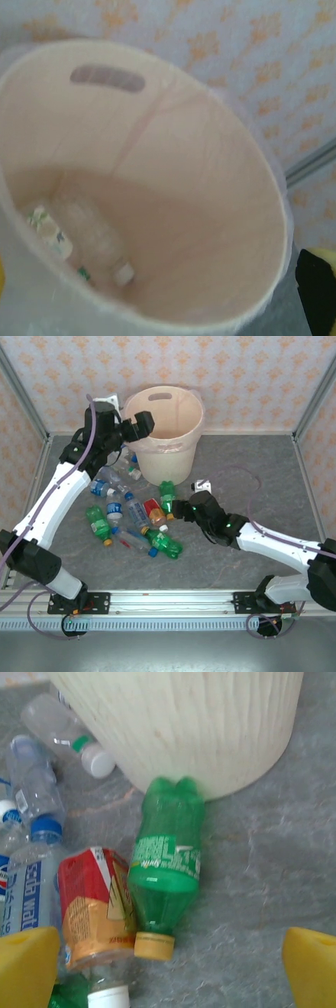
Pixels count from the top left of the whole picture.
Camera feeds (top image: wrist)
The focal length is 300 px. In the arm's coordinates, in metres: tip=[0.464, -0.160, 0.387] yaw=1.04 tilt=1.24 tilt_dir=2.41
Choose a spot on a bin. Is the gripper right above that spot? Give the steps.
Bin: at (193, 168)
Where the gripper would land: (60, 323)
Gap right in the image ≈ 0.150 m
Gap up in the image ≈ 0.204 m
Image right, in the arm's axes = (cos(yaw), sin(yaw)) = (cos(1.04), sin(1.04)) = (0.506, 0.862)
Image up, in the arm's axes = (-sin(yaw), cos(yaw)) = (-0.862, 0.506)
Move = gap right * image right + gap up * image up = 0.150 * (0.506, 0.862) + 0.204 * (-0.862, 0.506) = (-0.100, 0.233) m
New position = tip + move = (0.464, -0.160) + (-0.100, 0.233) = (0.364, 0.073) m
Distance to move = sqrt((-0.100)^2 + 0.233^2) = 0.254 m
Lined up (within 0.02 m)? 0.254 >= 0.02, so no
